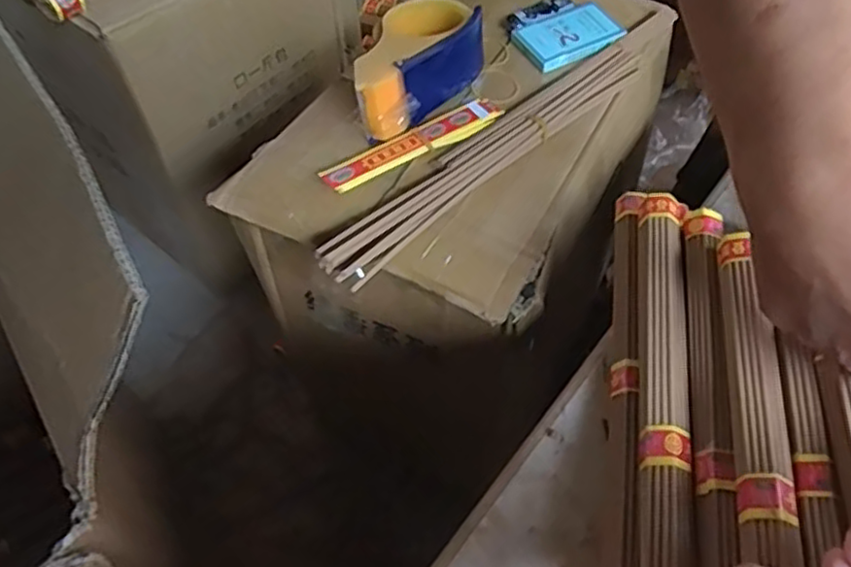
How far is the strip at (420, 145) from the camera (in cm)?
57.1
